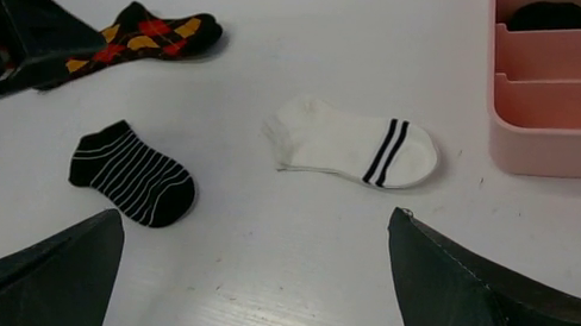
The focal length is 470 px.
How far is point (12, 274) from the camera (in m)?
0.091
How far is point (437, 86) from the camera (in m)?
0.501
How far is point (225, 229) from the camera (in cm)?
48.7
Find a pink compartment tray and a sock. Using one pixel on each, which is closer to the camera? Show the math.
Pink compartment tray: pixel (563, 86), depth ≈ 40.5 cm
Sock: pixel (381, 154), depth ≈ 47.3 cm
Comparison: 40.5 < 47.3
Answer: pink compartment tray
